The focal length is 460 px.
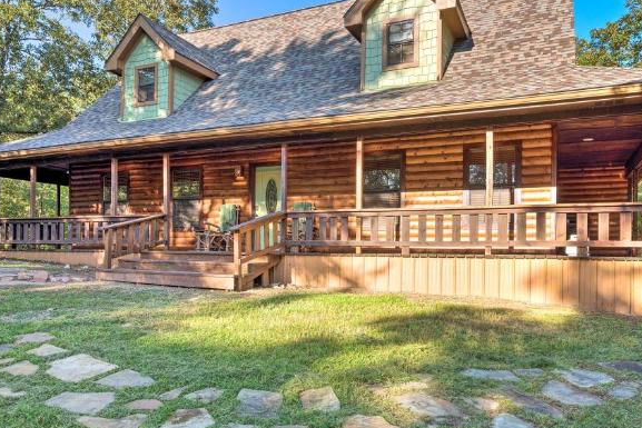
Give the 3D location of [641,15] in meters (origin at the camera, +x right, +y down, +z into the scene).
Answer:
(14.48, -8.99, 19.11)

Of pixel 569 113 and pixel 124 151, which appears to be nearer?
pixel 569 113

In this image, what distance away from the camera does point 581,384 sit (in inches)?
137

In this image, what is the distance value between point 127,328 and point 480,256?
18.6 ft

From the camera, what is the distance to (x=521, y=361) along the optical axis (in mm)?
4020

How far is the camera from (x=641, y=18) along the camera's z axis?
1912cm

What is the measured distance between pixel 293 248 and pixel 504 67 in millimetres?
5560

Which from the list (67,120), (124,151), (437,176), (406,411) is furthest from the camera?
(67,120)

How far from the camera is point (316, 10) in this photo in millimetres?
13997

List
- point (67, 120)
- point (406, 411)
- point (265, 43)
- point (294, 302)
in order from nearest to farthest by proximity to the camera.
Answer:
point (406, 411), point (294, 302), point (265, 43), point (67, 120)

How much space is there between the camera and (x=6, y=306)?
6.37 m

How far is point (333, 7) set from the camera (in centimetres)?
1372

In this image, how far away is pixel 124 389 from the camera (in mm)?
3522

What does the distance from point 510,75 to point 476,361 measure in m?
6.35

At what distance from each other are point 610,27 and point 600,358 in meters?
21.4

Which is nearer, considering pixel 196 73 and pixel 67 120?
pixel 196 73

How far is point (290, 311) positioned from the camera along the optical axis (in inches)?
239

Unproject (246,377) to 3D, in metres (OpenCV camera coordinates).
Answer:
(-0.57, 1.29, 3.70)

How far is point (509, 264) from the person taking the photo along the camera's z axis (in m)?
7.08

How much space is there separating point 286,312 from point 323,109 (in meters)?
4.85

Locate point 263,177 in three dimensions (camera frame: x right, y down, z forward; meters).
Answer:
(-1.45, -0.98, 12.19)

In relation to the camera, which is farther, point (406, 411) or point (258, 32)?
point (258, 32)

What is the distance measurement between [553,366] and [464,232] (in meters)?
5.03
